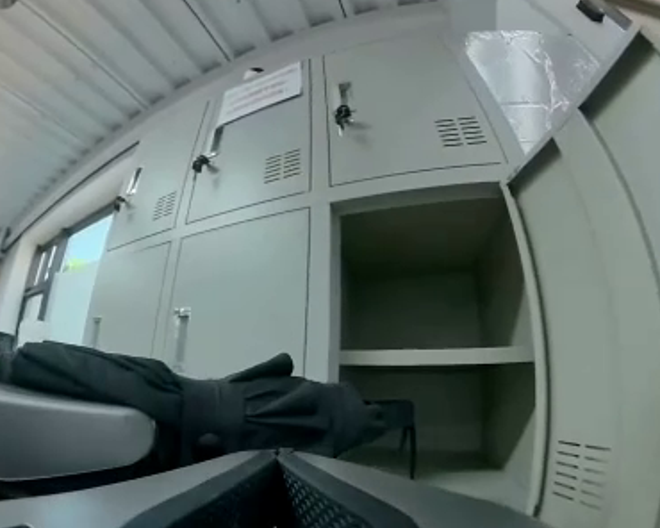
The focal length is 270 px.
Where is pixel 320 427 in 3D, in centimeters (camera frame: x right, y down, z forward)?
(-0.3, 10.3, 15.3)

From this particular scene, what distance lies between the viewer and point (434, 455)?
511mm

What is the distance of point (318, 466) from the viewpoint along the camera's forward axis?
8.6 centimetres

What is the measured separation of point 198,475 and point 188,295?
1.281 feet

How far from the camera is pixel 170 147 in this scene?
24.41 inches

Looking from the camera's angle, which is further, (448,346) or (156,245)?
(448,346)

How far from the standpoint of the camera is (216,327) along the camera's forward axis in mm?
367

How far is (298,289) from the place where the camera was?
357mm

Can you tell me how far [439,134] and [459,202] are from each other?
4.21 inches

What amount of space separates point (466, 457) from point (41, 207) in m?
3.825

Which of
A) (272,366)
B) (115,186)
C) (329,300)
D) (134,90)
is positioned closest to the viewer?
(272,366)

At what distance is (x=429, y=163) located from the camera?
0.385 m

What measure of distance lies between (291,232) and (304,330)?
14.8cm

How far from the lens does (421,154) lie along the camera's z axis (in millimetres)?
395

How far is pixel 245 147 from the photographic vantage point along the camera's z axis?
0.514 m

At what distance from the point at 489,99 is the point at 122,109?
2245 millimetres

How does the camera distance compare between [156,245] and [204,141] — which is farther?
[204,141]

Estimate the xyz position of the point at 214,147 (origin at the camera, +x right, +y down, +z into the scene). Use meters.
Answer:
(-0.241, -0.265, 0.549)

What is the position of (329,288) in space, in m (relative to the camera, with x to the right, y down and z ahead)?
(-0.001, 0.030, 0.347)

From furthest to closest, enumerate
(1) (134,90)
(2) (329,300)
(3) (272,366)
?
(1) (134,90) → (2) (329,300) → (3) (272,366)

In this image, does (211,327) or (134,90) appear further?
(134,90)

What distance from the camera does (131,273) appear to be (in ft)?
1.558

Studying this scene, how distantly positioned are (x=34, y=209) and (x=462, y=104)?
3.809 meters
